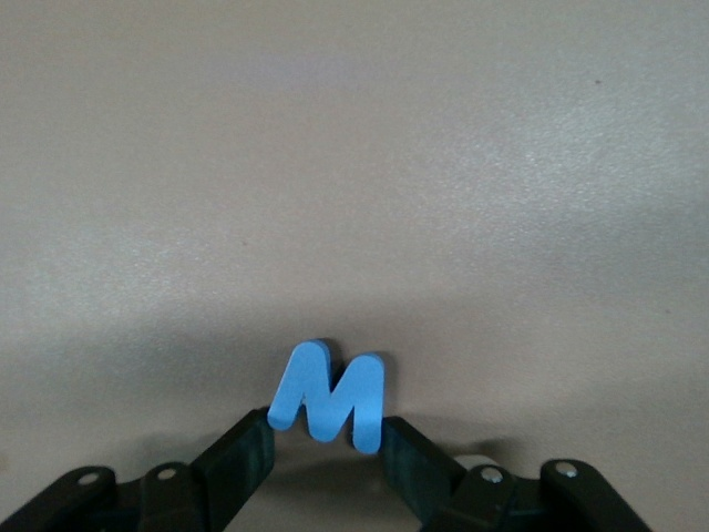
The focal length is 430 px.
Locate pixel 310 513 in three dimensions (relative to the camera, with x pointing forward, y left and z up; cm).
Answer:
(14.9, 1.6, -8.6)

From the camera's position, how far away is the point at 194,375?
155mm

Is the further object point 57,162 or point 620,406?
point 57,162

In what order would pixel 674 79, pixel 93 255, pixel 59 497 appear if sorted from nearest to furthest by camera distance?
1. pixel 59 497
2. pixel 674 79
3. pixel 93 255

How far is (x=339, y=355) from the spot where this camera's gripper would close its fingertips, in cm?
3.4

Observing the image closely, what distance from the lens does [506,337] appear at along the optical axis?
14.1 cm

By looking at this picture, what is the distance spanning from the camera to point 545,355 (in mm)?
140

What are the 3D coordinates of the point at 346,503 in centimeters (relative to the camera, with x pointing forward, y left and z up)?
(14.8, 0.4, -8.2)

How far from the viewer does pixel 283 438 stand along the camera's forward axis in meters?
0.15

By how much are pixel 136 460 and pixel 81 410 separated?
0.03 metres

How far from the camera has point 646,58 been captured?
5.36 inches

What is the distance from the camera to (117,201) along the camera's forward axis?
0.16 meters

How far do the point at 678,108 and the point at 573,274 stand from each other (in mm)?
62

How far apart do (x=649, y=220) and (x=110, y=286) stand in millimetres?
188

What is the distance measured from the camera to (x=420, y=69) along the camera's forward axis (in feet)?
0.48

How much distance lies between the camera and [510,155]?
141 millimetres

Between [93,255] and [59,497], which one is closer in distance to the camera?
[59,497]

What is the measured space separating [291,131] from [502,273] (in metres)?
0.09

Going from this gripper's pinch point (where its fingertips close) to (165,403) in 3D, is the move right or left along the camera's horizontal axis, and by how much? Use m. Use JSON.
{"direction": "left", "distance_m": 0.059}

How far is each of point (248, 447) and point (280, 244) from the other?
6.7cm

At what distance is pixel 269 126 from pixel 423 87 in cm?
5.5

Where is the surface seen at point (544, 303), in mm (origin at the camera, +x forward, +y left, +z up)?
(140, -61, -12)

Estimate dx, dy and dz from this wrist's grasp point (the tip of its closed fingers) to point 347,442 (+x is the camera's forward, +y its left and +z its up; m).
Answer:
(-0.016, -0.007, -0.001)

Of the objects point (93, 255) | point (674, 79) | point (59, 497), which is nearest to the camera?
point (59, 497)

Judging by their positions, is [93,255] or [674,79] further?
[93,255]

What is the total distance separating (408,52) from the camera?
0.15 m

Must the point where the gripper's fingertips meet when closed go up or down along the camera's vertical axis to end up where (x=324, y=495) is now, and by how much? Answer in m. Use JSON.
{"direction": "down", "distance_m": 0.020}
